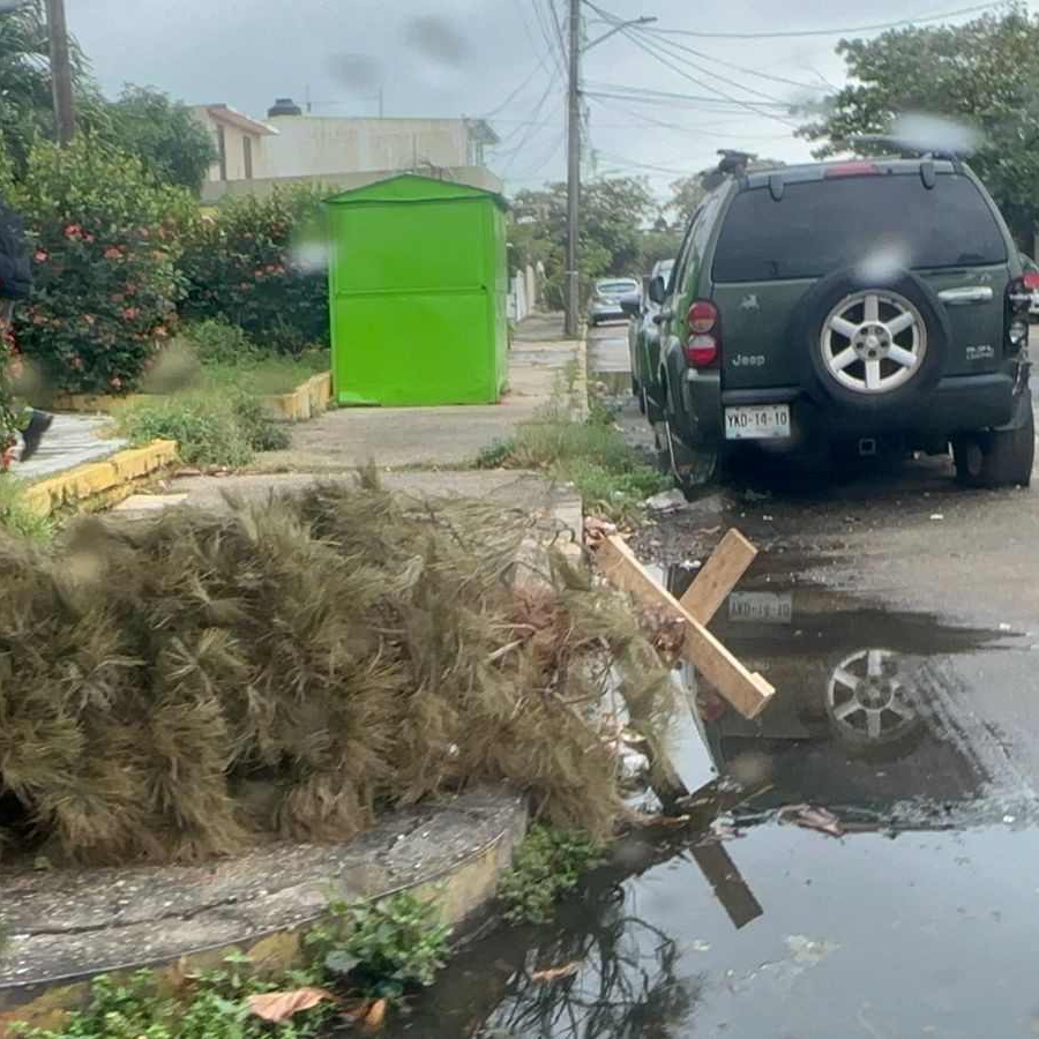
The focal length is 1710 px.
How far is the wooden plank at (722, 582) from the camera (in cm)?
541.8
